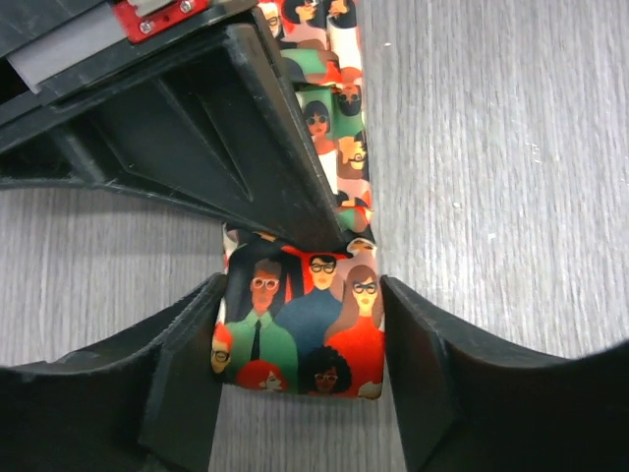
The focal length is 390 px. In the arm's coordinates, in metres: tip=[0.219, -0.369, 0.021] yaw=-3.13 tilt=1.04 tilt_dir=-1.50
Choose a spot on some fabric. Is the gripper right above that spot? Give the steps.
Fabric: pixel (300, 324)
Where the gripper would land: (306, 285)
Gap right in the image ~ 0.001 m
Gap up in the image ~ -0.014 m
Image right, in the arm's axes = (cos(yaw), sin(yaw)) = (cos(-3.13), sin(-3.13)) = (-1.000, -0.012)
Image up, in the arm's axes = (-sin(yaw), cos(yaw)) = (0.012, -1.000)
Move = gap right * image right + gap up * image up = 0.001 * (-1.000, -0.012) + (-0.014) * (0.012, -1.000) = (-0.001, 0.014) m
Goal = tip + move = (0.219, -0.369) + (-0.001, 0.014) = (0.218, -0.355) m
Length of the move = sqrt((-0.001)**2 + 0.014**2) = 0.014 m
Lined up (within 0.02 m)? 0.014 < 0.02, so yes
